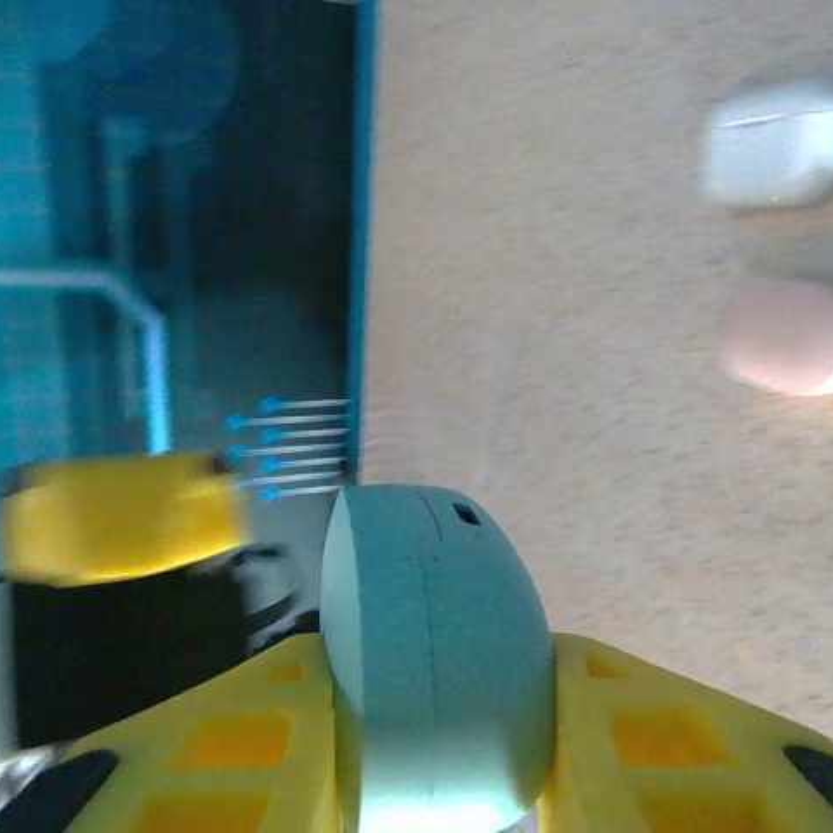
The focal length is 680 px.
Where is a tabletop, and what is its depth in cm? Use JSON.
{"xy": [573, 261], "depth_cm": 39.3}
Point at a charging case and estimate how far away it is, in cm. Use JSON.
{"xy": [434, 608], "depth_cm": 7.9}
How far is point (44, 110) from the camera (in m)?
0.617
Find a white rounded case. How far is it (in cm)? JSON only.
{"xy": [780, 143], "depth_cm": 24.4}
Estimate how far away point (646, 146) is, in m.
0.335
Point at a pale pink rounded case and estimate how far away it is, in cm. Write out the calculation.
Location: (799, 339)
Edges: (802, 397), (808, 281)
Size in the image = sqrt((808 - 802)**2 + (397 - 281)**2) = 116 px
Real size ~ 4.1 cm
Depth = focal length * real size / size in the image = 680 * 4.1 / 116 = 24.0 cm
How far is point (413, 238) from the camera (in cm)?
59.8
